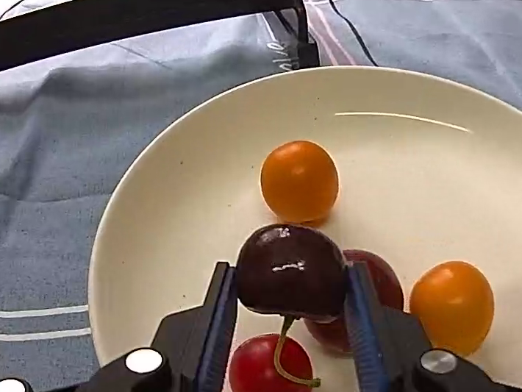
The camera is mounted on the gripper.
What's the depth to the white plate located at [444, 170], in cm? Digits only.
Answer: 25.2
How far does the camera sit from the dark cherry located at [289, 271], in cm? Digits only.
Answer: 11.1
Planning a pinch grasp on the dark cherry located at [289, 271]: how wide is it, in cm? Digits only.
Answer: 2.9
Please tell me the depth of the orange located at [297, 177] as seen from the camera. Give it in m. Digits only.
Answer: 0.211
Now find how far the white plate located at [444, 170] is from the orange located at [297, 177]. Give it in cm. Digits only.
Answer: 9.6
